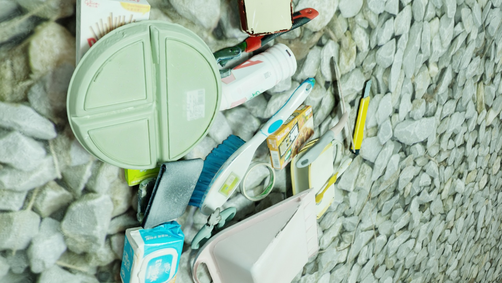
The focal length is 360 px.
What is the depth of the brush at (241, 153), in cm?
66.0
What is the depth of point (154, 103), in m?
0.51
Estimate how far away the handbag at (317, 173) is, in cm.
85.0
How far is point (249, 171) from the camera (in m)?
0.76
